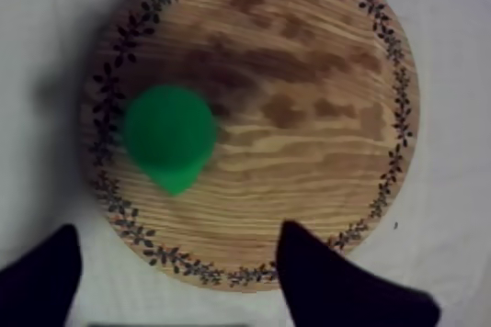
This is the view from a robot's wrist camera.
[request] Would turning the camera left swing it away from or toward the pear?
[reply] toward
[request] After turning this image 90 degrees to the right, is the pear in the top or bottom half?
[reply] top
